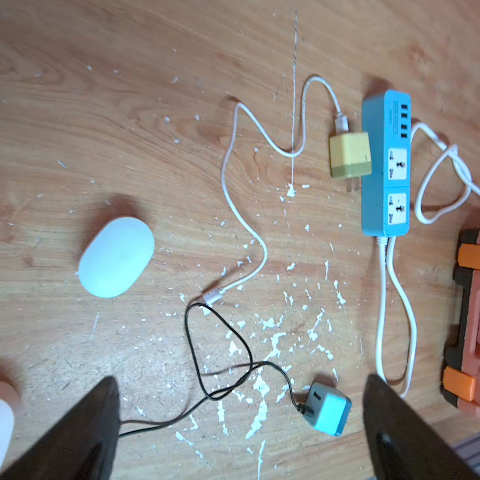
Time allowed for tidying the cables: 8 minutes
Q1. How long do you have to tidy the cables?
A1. I have 8 minutes.

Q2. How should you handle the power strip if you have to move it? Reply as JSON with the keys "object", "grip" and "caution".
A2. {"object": "power strip", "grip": "hold it across the sides of its body", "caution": "do not pull on the cord or put anything into the sockets"}

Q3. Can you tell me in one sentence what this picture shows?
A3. It shows a worn wooden surface seen from above, with a power strip, plug adapters, cables and a smooth, rounded pale object on it.

Q4. How far vertically does the teal charger seen at <327, 407> sit from the gripper's forward line, in the gripper's own frame?
A4. 22.3 centimetres down

Q5. How far does the hand have to reach forward to get level with the teal charger seen at <327, 407>?
A5. 13.7 centimetres

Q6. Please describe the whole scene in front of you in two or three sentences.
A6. You are looking down at a wood-grained surface with scratches and pale chipped patches. A blue power strip with a white cord lies near a yellowish plug adapter on a white cable, while a black cable runs to a teal cube-shaped adapter. There is also a rounded pale object to the left and part of an orange and black item at the right edge.

